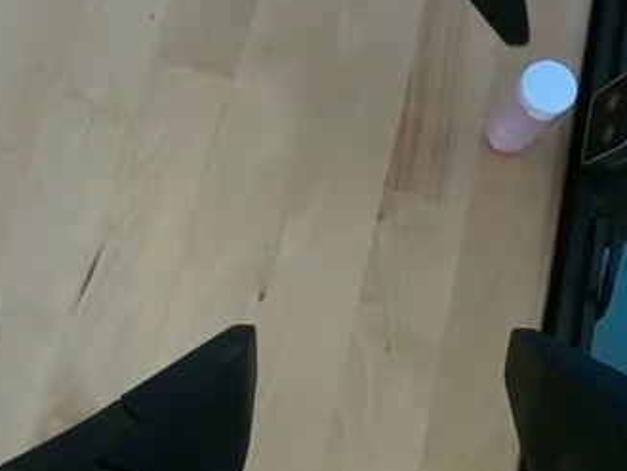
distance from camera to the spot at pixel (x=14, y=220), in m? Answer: 0.321 m
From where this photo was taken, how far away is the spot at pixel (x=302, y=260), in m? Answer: 0.322 m
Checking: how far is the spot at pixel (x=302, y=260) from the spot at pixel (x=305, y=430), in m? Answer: 0.086 m
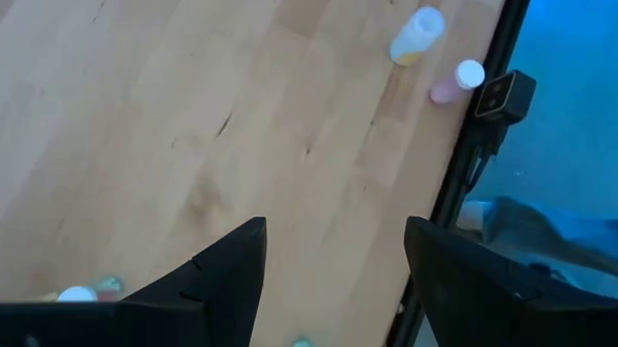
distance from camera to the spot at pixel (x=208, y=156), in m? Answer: 0.336 m
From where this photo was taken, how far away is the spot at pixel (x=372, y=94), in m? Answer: 0.369 m
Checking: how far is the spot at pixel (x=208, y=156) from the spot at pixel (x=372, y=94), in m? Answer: 0.184 m
